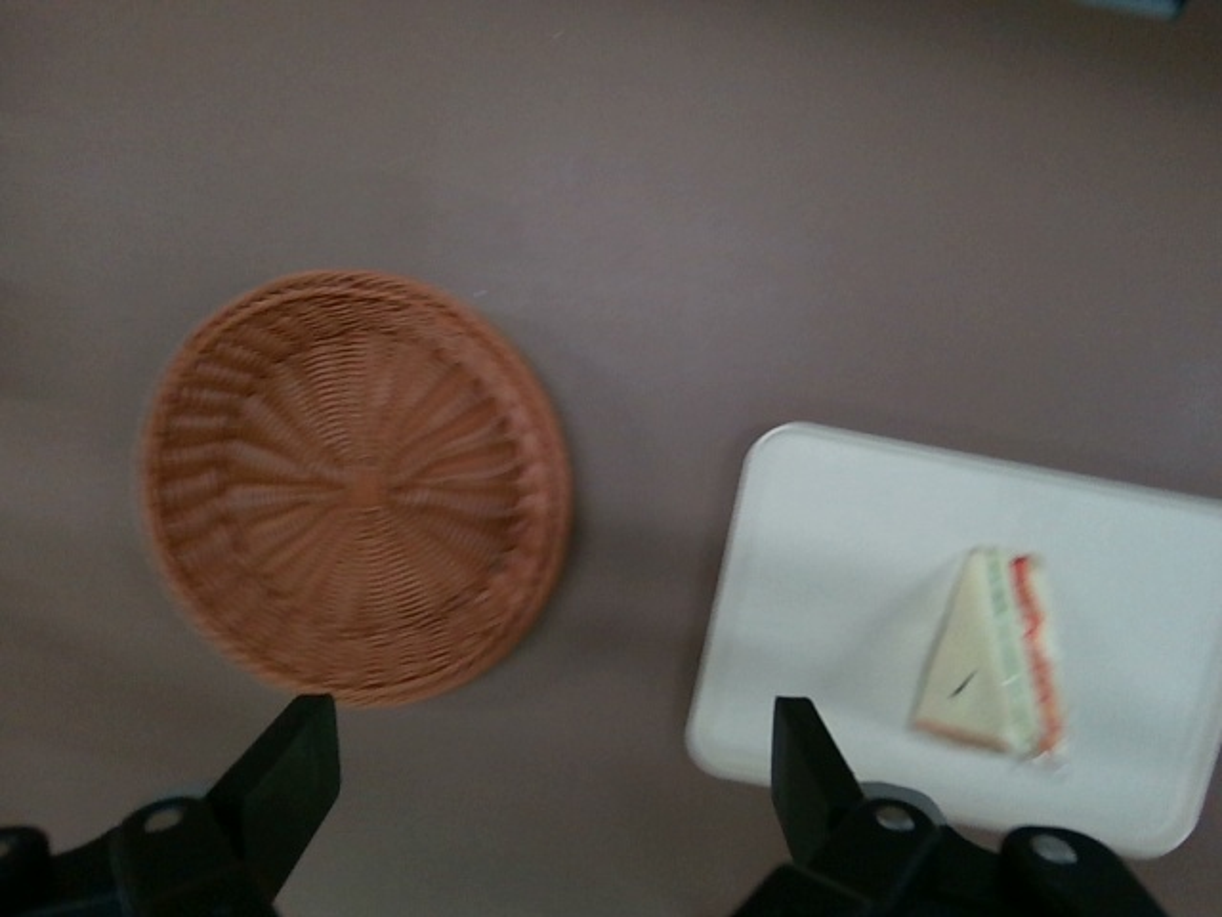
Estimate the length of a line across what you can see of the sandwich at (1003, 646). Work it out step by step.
Actual span: about 14.4 cm
Opposite edges: (981, 747), (1024, 557)
Apparent span = sqrt((1024 - 981)^2 + (747 - 557)^2) = 195 px
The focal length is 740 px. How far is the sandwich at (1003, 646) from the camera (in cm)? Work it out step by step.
Depth = focal length * actual span / apparent span = 740 * 14.4 / 195 = 54.6 cm
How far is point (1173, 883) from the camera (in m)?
0.552
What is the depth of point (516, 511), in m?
0.527
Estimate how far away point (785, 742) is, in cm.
13.4
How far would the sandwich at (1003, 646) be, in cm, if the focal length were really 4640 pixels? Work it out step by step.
Depth = focal length * actual span / apparent span = 4640 * 14.4 / 195 = 342.6 cm
